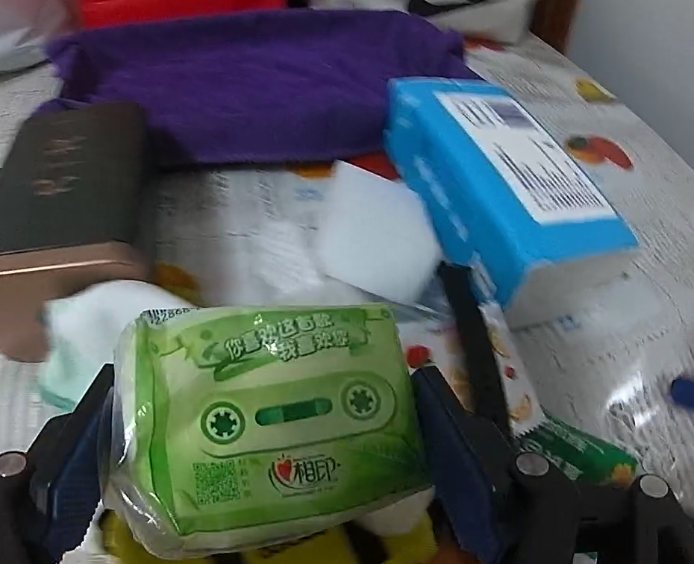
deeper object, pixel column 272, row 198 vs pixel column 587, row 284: pixel column 272, row 198
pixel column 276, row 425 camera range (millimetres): 93
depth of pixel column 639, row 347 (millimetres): 234
